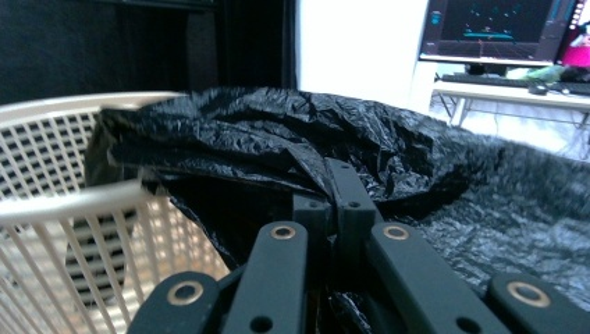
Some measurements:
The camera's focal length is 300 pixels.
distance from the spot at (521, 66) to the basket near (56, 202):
1.9 m
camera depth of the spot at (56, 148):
0.3 m
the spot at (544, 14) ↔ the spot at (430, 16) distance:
0.5 m
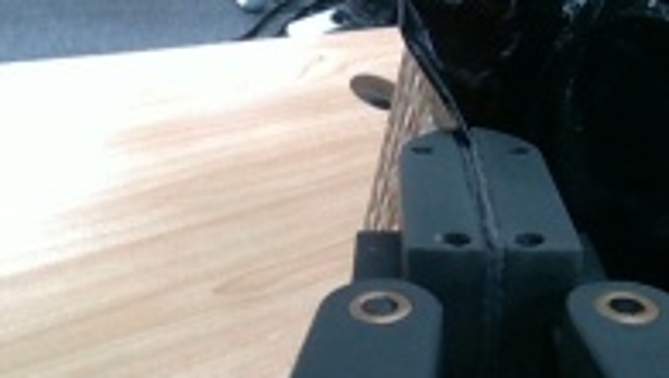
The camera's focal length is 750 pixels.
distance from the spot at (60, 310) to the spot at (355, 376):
0.3 m
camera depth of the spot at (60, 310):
0.4 m
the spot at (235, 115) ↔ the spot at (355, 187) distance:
0.1 m
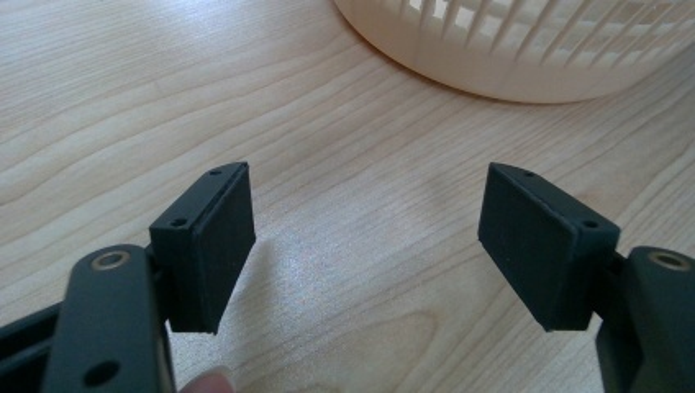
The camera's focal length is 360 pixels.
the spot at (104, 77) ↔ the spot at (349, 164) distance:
0.1 m
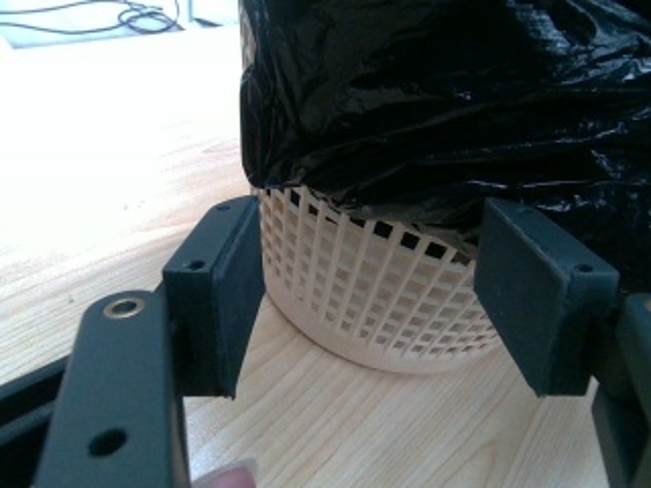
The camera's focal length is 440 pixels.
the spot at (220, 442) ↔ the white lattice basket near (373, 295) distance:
0.1 m
